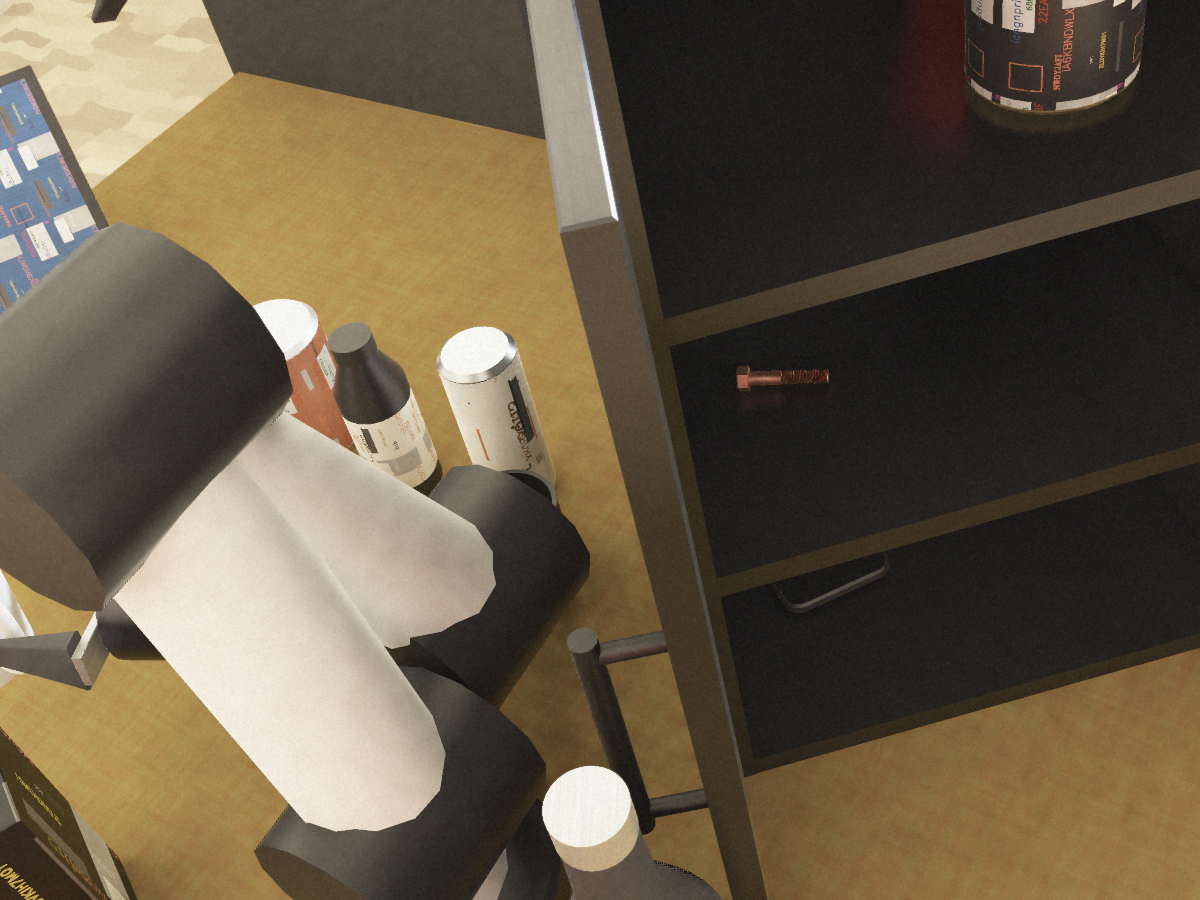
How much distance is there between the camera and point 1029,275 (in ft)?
2.548

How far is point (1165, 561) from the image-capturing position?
829 mm

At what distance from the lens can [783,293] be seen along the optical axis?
0.556 metres

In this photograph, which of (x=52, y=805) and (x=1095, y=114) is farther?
(x=52, y=805)

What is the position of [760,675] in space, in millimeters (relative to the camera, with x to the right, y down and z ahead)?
(96, 134, 828)

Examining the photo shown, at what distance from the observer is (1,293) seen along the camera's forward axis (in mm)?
1197

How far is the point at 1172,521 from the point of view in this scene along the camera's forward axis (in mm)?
848

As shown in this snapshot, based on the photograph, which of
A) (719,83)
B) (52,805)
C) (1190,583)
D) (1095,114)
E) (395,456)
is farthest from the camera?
(395,456)

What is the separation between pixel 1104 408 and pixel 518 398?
371mm

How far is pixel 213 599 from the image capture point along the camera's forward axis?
1.835 ft

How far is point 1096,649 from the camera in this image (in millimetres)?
797

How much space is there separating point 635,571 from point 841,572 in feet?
0.458

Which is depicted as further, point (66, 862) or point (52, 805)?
point (52, 805)

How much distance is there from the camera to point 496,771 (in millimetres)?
691

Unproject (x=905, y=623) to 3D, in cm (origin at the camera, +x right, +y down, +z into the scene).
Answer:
(18.3, 10.4, 83.4)

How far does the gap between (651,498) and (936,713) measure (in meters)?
0.459

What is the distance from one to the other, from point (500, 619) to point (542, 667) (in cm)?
15.4

